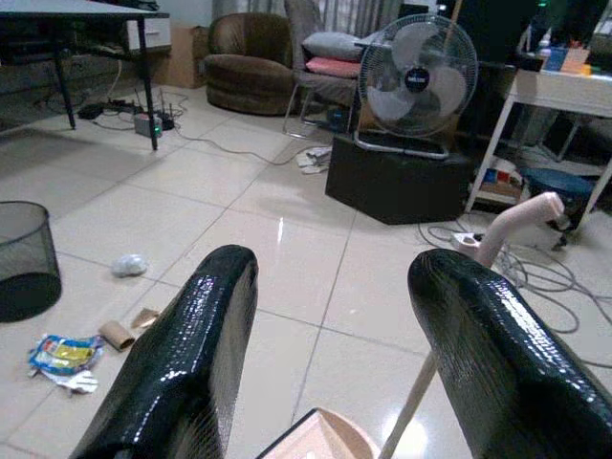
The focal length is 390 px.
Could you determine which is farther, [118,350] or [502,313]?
[118,350]

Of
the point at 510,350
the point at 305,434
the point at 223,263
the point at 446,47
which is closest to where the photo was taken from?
the point at 510,350

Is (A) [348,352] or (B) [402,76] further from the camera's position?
(B) [402,76]

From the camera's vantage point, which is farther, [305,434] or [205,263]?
[305,434]

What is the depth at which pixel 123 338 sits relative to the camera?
3.132ft

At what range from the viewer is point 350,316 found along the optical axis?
43.80 inches

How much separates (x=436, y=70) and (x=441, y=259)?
150.4cm

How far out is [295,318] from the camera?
3.551 feet

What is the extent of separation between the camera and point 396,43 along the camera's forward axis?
142.9cm

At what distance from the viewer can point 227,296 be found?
0.234 ft

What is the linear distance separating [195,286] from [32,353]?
1.068 meters

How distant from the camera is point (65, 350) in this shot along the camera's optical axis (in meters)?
0.903

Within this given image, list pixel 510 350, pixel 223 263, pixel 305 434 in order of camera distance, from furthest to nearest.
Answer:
pixel 305 434, pixel 223 263, pixel 510 350

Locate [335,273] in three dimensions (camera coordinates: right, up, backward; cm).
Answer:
(9.8, -16.0, -127.6)

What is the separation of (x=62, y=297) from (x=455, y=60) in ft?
4.856

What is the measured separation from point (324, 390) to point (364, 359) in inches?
5.76

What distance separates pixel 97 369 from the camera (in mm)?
891

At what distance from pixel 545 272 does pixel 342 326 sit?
87.4cm

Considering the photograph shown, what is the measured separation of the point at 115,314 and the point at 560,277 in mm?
1493

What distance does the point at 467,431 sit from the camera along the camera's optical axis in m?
0.078

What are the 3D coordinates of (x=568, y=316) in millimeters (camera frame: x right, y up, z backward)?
(840, -290, -1241)

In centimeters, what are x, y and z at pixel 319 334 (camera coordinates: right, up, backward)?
(3.9, -29.2, -104.3)

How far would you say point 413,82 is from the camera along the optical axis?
143.1cm
